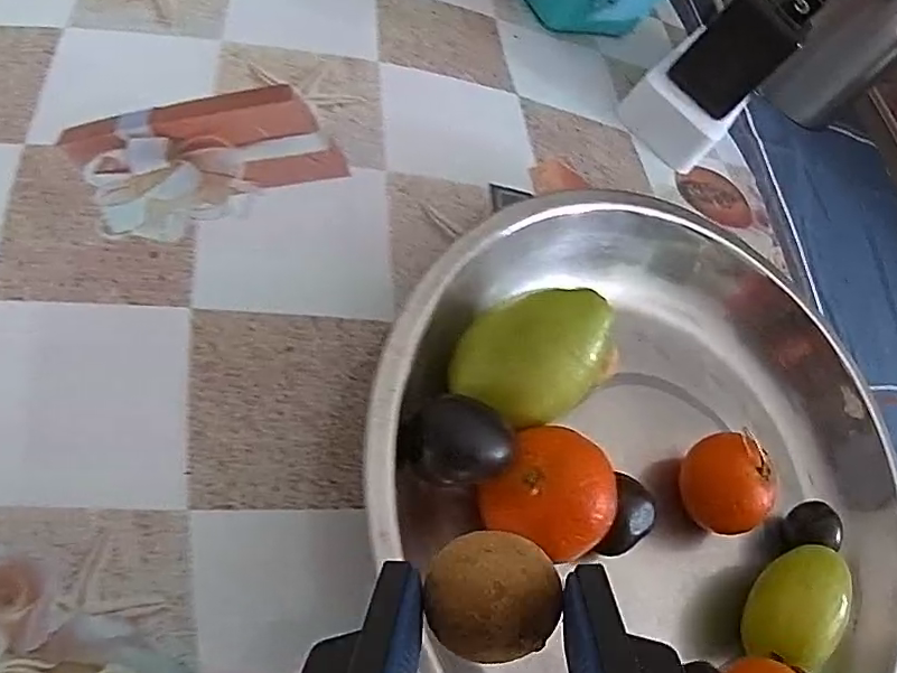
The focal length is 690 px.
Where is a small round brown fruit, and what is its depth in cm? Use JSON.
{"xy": [494, 583], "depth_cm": 11.7}
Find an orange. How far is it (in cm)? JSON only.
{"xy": [557, 493], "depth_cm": 18.5}
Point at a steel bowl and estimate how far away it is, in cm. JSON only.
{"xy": [718, 346], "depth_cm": 28.1}
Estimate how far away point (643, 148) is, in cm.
32.0
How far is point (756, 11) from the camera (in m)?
0.26
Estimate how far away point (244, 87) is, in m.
0.23
